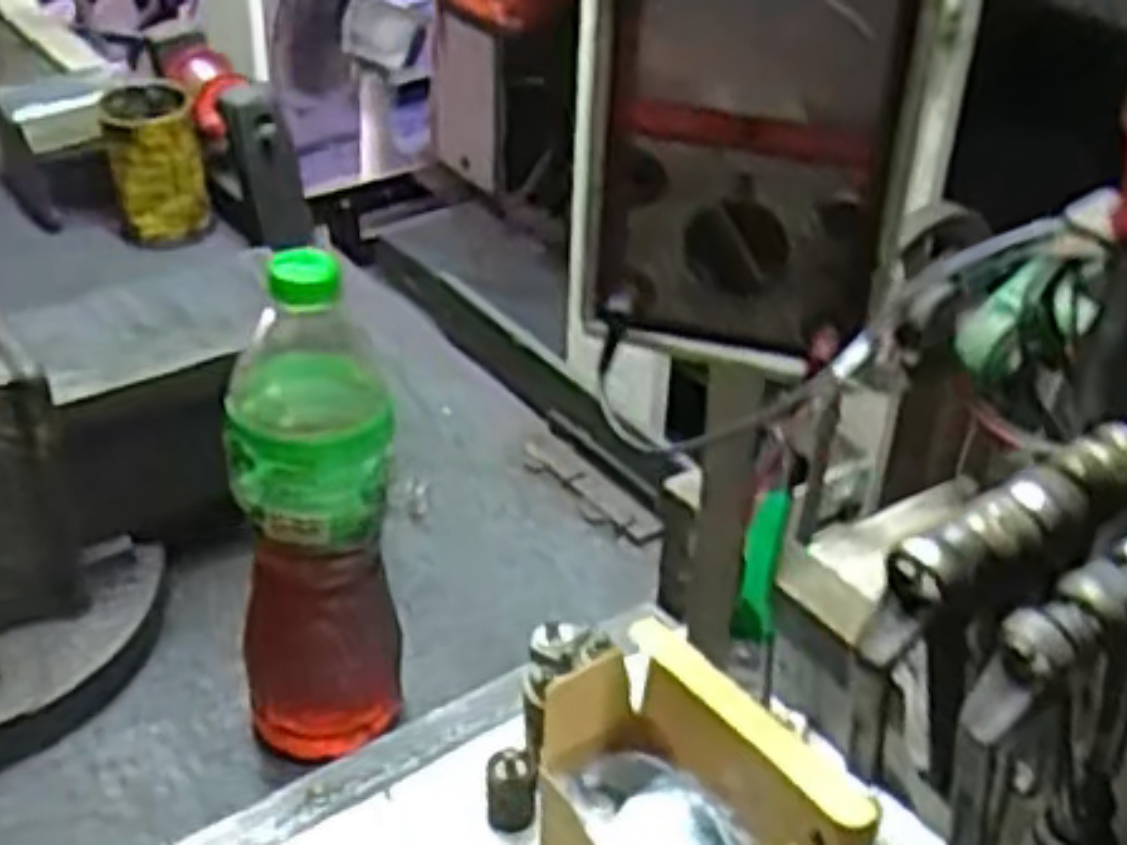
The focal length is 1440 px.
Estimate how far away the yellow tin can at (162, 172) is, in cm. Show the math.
Edge pixels: (140, 80), (175, 245)
Physical size ≈ 13.1 cm
Size in pixels = √((175 − 140)² + (245 − 80)²) = 169 px
Distance = focal length × physical size ÷ size in pixels = 1440 × 13.1 ÷ 169 = 111.6 cm
